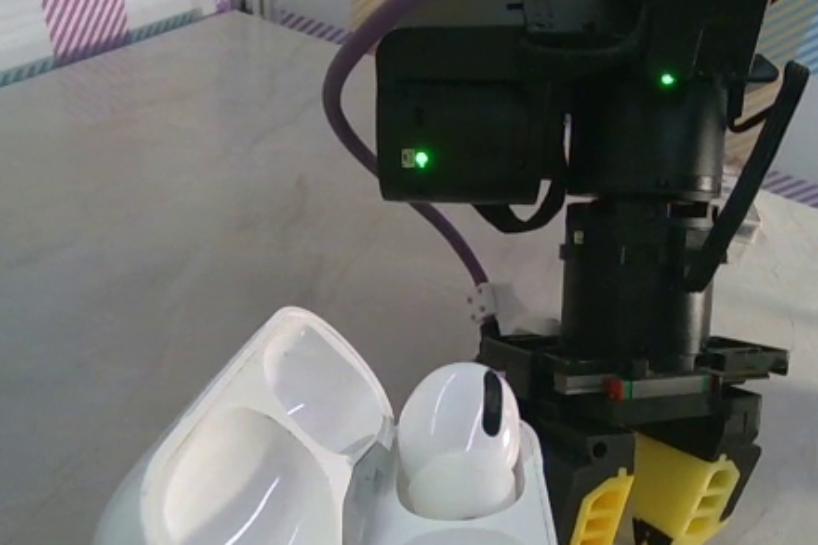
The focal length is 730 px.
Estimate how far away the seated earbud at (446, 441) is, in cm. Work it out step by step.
Real size ≈ 1.4 cm
Endpoints: (396, 441), (519, 441)
Size in pixels = 519 − 396 = 123 px
Distance from the camera = focal length × real size / size in pixels = 730 × 1.4 / 123 = 8.3 cm
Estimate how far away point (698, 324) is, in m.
0.27
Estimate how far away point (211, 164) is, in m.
0.51
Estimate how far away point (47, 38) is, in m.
0.60
